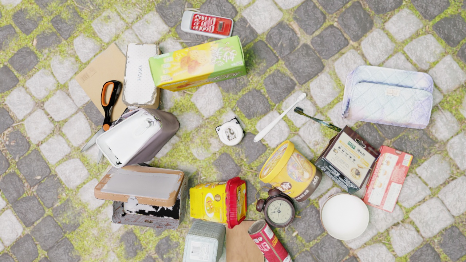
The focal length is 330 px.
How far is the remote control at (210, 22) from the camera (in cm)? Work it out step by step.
Opposite edges: (181, 20), (232, 29)
Physical span parallel to the image plane ≈ 13.6 cm
Span in pixels = √((232 - 181)² + (29 - 20)²) = 52 px
Depth = focal length × physical span / span in pixels = 330 × 13.6 / 52 = 86.3 cm
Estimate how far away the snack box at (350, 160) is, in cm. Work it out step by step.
Opposite edges: (328, 143), (368, 175)
Physical span parallel to the image plane ≈ 12.3 cm
Span in pixels = √((368 - 328)² + (175 - 143)²) = 51 px
Depth = focal length × physical span / span in pixels = 330 × 12.3 / 51 = 79.6 cm
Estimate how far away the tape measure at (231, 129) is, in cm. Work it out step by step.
Opposite edges: (220, 140), (242, 127)
Physical span parallel to the image plane ≈ 6.6 cm
Span in pixels = √((242 - 220)² + (140 - 127)²) = 26 px
Depth = focal length × physical span / span in pixels = 330 × 6.6 / 26 = 83.8 cm
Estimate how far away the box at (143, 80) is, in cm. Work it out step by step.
Opposite edges: (142, 43), (140, 106)
Physical span parallel to the image plane ≈ 16.1 cm
Span in pixels = √((142 - 140)² + (106 - 43)²) = 63 px
Depth = focal length × physical span / span in pixels = 330 × 16.1 / 63 = 84.3 cm
